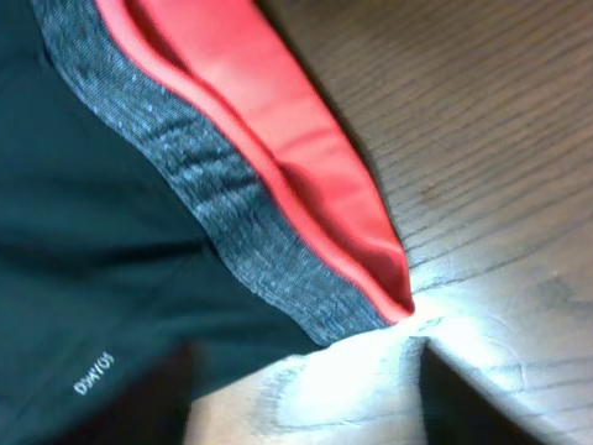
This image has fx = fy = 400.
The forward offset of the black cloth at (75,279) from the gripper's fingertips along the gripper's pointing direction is 105 millimetres.
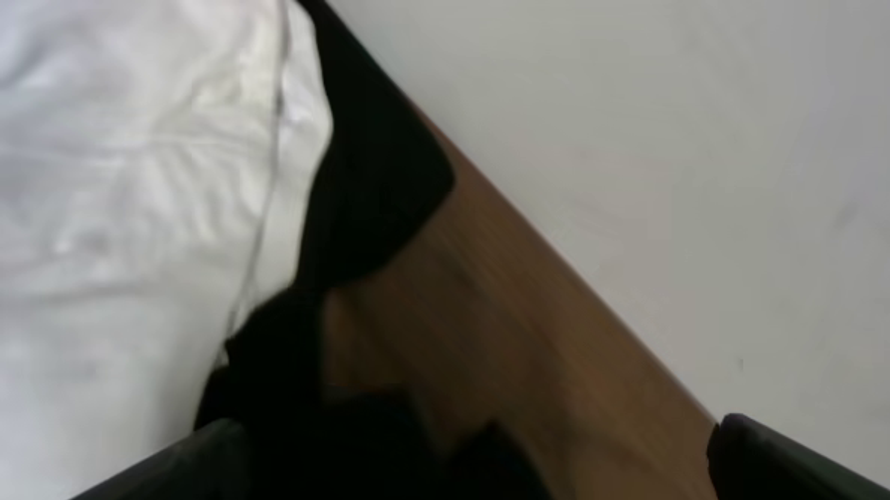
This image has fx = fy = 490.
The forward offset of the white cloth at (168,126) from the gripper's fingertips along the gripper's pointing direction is 121 millimetres.
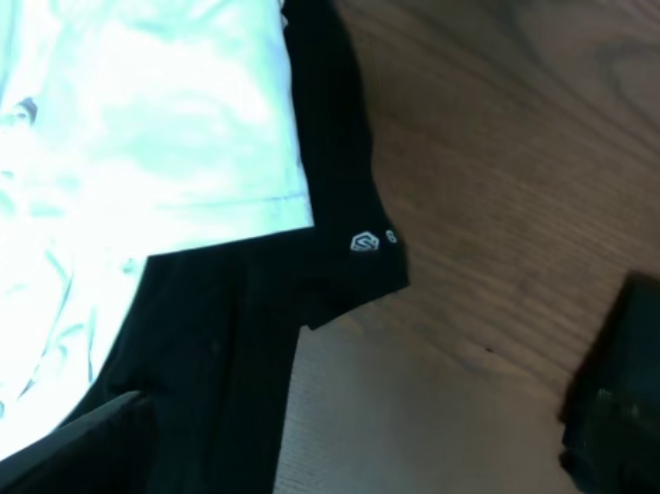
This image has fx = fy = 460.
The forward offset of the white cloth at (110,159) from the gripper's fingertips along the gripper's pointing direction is 192 millimetres.
